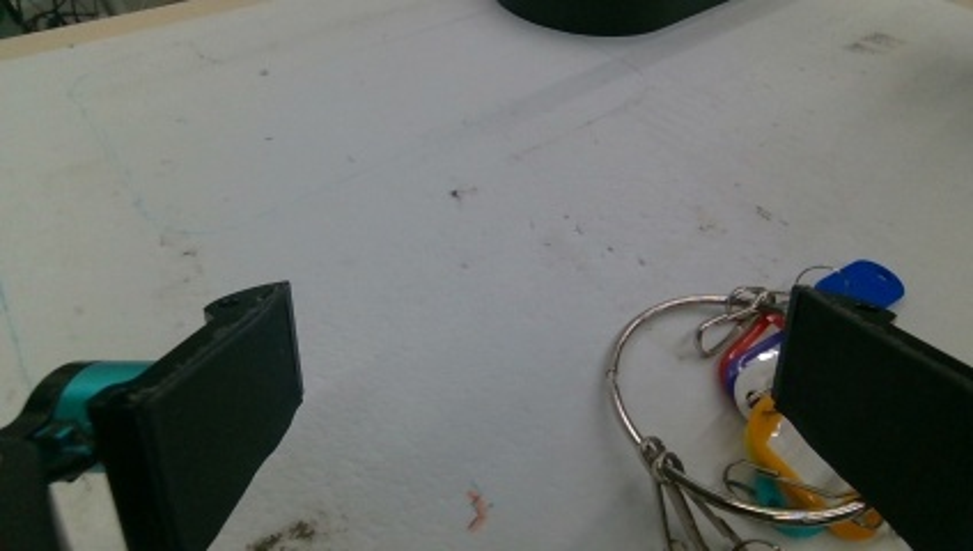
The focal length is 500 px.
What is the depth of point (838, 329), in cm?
8.0
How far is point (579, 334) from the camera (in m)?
0.19
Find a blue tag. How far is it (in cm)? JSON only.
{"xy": [859, 283], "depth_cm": 20.0}
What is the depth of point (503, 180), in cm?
24.1
